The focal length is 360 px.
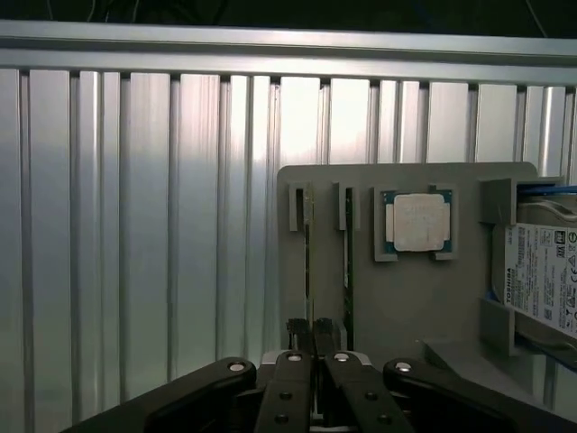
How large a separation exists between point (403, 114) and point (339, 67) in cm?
6.3

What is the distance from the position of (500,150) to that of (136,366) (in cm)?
34.2

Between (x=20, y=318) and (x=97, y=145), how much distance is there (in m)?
0.15

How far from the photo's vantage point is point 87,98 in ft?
0.91

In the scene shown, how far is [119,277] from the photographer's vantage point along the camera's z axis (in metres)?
0.28

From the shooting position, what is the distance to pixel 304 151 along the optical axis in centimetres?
28.1

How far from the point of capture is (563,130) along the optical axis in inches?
11.19

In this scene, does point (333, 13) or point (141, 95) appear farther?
point (333, 13)

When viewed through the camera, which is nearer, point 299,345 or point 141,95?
point 299,345

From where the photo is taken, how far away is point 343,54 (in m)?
0.28

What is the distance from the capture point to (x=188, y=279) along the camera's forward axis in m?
0.28

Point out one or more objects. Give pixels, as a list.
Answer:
- ram (310, 261)

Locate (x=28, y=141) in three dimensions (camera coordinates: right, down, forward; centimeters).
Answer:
(-20.8, -6.4, 28.2)

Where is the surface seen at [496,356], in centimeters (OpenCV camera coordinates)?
(16.7, 10.9, 28.1)

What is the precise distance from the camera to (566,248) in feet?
0.65

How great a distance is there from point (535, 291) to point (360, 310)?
118mm

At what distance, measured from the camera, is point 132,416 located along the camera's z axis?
0.08m

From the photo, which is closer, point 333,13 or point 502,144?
point 502,144
